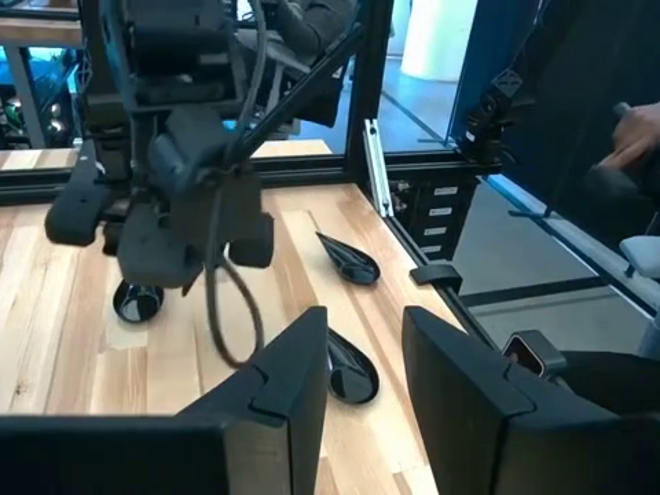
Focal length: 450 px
For the surface at [360, 138] versus the surface at [440, 241], closer to the camera is the surface at [360, 138].
The distance from the camera to the surface at [608, 28] is 194 cm.
In this image, the depth of the surface at [369, 322] is roughly 47 cm.
Looking at the surface at [184, 327] and the surface at [44, 117], what sits nearer the lens is the surface at [184, 327].
The surface at [609, 222] sits 209 cm from the camera.
The direct distance between the surface at [44, 117] and the surface at [608, 28] works out to 247 cm.
